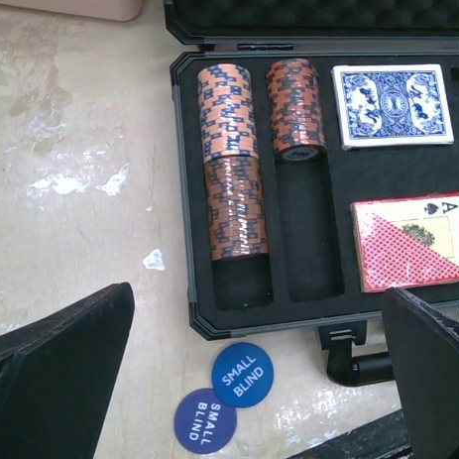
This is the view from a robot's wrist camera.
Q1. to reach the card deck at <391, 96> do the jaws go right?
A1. yes

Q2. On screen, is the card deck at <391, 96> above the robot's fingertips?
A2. yes

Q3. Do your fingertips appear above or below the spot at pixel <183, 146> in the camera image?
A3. below

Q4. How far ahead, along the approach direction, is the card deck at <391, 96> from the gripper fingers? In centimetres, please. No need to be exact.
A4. 21

